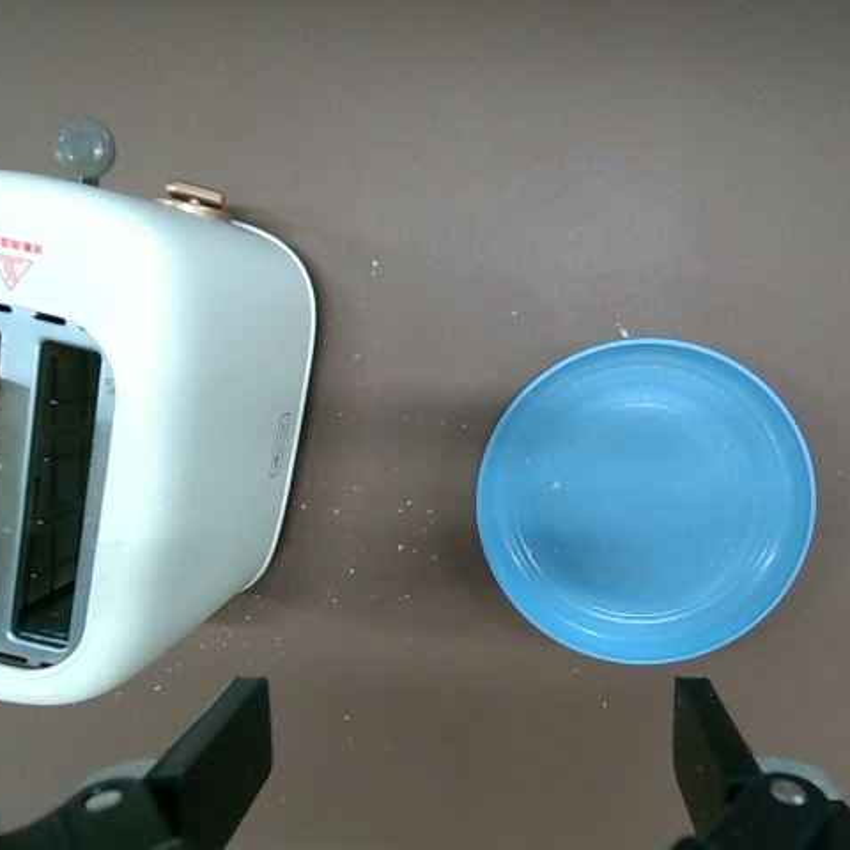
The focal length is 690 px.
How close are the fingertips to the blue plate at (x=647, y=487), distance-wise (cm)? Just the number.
27.5
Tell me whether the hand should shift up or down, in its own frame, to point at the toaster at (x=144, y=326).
up
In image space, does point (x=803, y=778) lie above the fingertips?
no
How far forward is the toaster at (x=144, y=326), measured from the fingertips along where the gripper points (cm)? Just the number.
11.0
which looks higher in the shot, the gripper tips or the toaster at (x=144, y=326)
the toaster at (x=144, y=326)
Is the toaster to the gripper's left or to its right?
left
